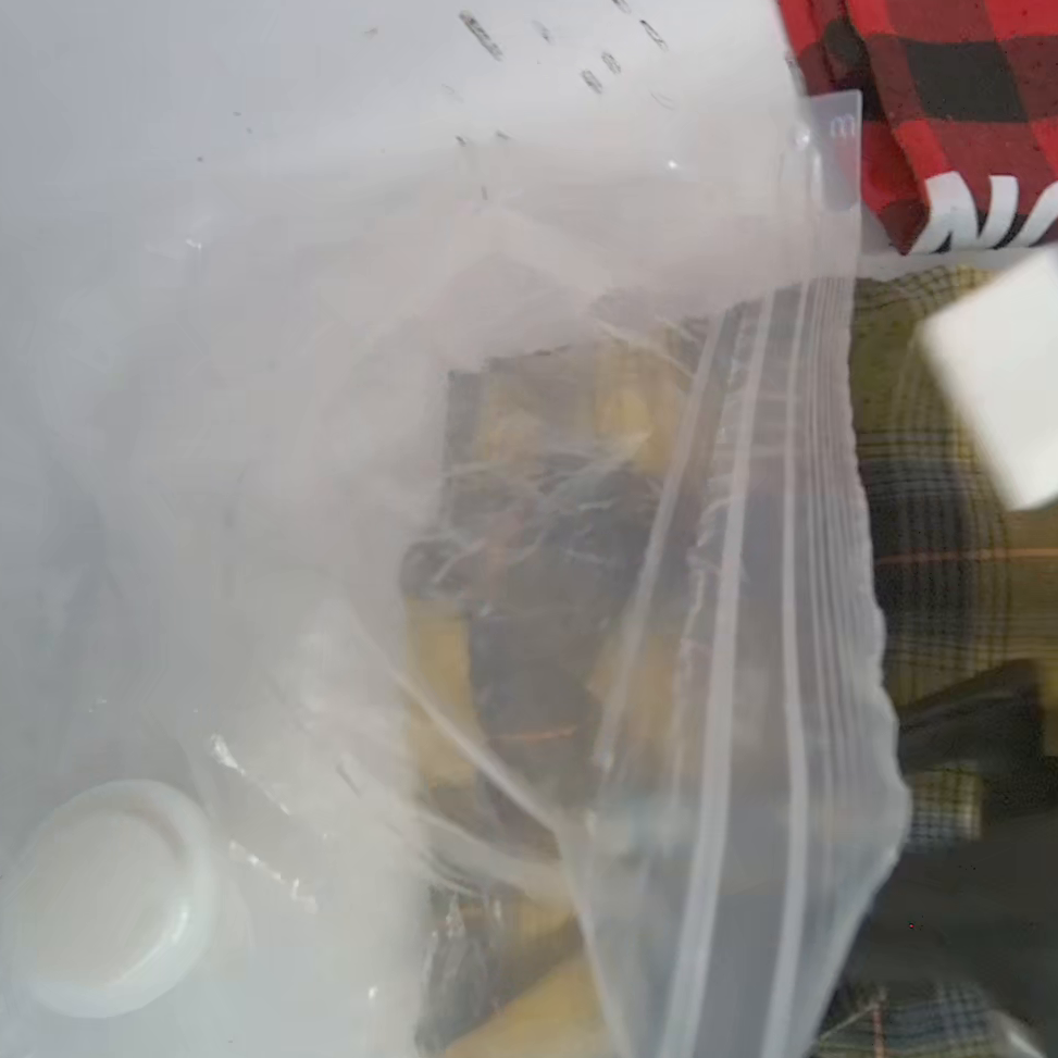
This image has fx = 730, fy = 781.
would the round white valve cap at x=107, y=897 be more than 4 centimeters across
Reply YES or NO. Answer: YES
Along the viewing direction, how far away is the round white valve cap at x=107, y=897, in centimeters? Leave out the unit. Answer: 19.7
